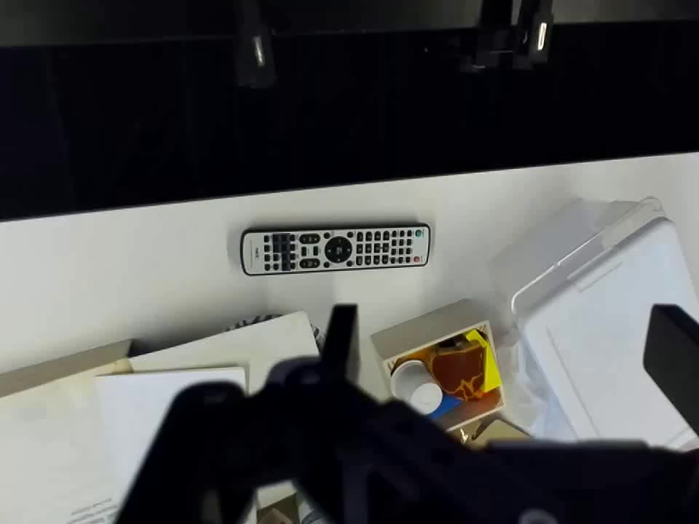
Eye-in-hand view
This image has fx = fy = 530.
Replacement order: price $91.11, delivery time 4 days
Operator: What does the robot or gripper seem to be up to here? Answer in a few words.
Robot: Possibly reaching toward a remote control
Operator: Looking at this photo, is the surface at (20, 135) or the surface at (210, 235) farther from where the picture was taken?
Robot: surface at (20, 135)
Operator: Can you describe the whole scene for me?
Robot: A silver and black remote control lies on a white surface, just below a wide black area at the top of the view. Below it are white and cardboard boxes, a small open box of colourful items, and a translucent plastic container on the right. Dark, blurry gripper parts cover much of the bottom.
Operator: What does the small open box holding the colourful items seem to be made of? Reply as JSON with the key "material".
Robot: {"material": "cardboard"}
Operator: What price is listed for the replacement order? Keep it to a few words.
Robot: $91.11
